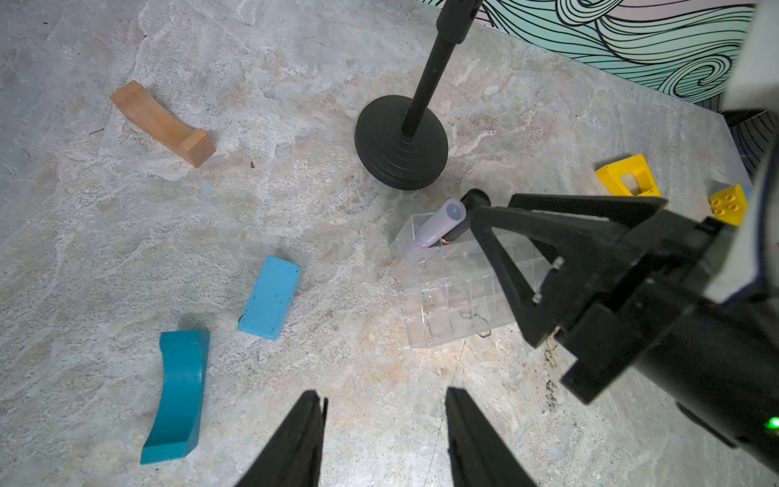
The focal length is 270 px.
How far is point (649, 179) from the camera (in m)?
0.41
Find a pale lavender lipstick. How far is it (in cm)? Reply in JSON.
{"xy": [440, 224], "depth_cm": 21.1}
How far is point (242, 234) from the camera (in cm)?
24.8
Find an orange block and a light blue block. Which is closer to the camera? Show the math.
Orange block: at (162, 125), depth ≈ 24.4 cm
Light blue block: at (270, 296), depth ≈ 21.2 cm
Depths: 21.2 < 24.4
Closer: light blue block
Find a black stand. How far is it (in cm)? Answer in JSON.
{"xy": [400, 143], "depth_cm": 30.0}
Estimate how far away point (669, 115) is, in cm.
51.3
